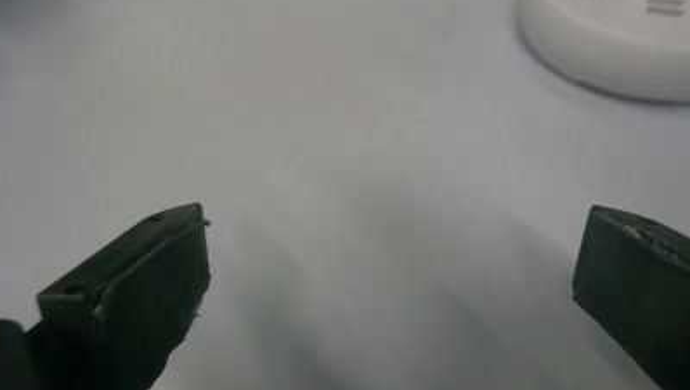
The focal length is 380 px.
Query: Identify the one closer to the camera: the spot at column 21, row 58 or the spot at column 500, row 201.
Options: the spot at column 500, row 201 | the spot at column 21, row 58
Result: the spot at column 500, row 201
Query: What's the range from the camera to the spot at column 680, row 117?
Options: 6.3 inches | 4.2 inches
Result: 6.3 inches
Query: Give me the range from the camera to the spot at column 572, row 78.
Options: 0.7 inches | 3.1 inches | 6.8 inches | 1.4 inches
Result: 6.8 inches
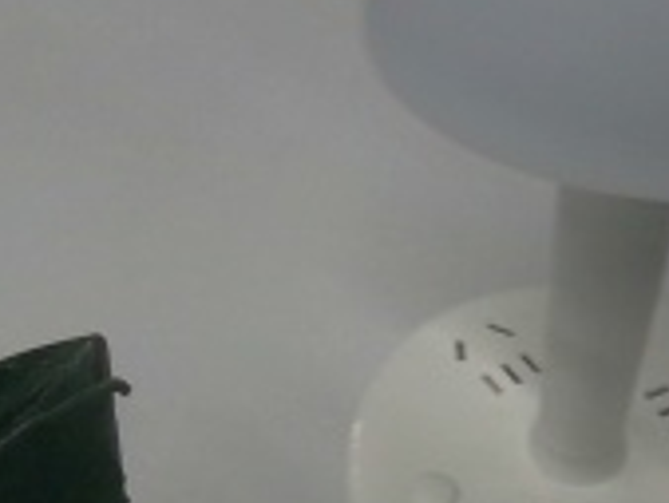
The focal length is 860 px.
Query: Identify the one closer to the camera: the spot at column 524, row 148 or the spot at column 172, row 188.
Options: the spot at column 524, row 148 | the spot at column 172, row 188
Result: the spot at column 524, row 148
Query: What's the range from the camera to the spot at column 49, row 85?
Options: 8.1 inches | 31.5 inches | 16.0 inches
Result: 16.0 inches
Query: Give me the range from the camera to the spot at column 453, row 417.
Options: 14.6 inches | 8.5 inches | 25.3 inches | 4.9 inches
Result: 8.5 inches
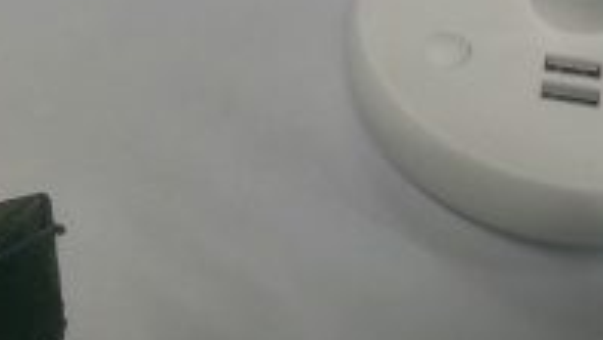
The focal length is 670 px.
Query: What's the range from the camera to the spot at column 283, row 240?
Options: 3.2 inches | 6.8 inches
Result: 6.8 inches
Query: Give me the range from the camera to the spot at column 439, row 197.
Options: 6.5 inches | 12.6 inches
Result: 6.5 inches
